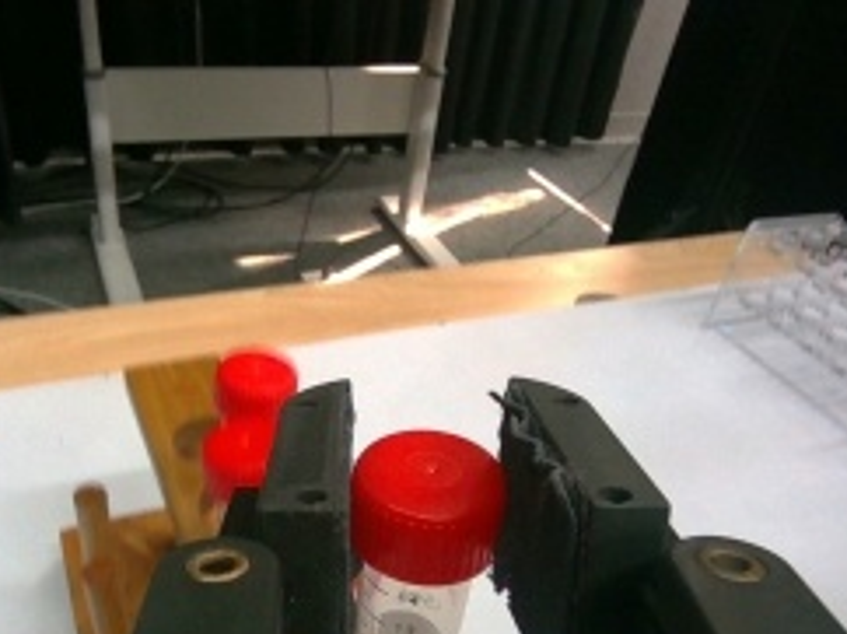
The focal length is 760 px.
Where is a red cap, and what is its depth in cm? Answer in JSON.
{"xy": [425, 478], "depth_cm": 9.2}
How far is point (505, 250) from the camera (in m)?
1.936
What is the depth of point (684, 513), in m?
0.361
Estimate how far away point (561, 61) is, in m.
2.376
